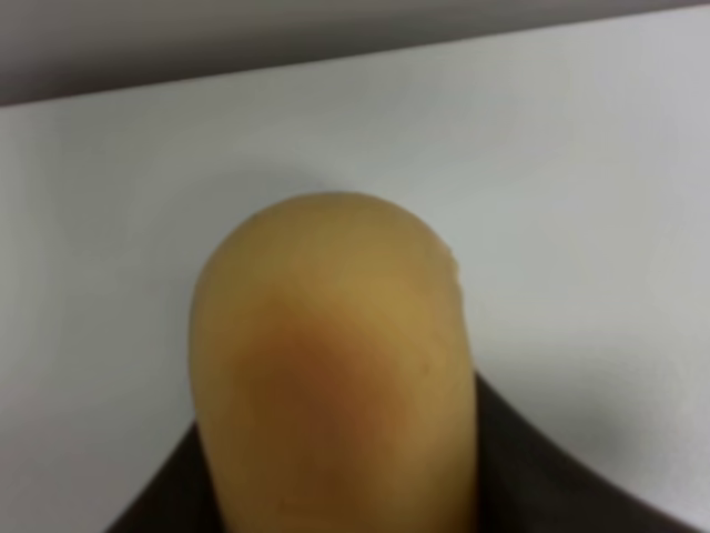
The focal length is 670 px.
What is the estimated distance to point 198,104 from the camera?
165mm

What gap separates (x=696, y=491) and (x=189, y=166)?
133 mm

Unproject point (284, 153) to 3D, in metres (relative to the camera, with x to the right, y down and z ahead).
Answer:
(-0.016, -0.028, 0.161)

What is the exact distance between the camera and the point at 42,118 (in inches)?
6.52

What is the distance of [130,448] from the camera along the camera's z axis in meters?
0.147

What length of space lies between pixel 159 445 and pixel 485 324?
0.076 metres

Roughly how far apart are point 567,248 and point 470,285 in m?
0.023

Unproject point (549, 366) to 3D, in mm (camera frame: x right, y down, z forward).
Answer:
(43, 21, 146)

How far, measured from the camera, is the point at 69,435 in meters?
0.148

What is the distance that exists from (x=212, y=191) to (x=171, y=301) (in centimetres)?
2.8

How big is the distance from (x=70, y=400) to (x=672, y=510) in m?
0.131

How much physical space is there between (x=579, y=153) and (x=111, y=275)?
0.113 meters

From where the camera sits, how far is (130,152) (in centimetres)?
16.2

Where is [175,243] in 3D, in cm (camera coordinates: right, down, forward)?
(-4.1, -0.6, 15.7)

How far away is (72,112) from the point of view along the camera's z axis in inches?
6.52

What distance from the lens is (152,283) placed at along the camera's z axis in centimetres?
15.5

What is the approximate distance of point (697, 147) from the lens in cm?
15.6

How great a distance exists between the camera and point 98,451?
0.481 ft
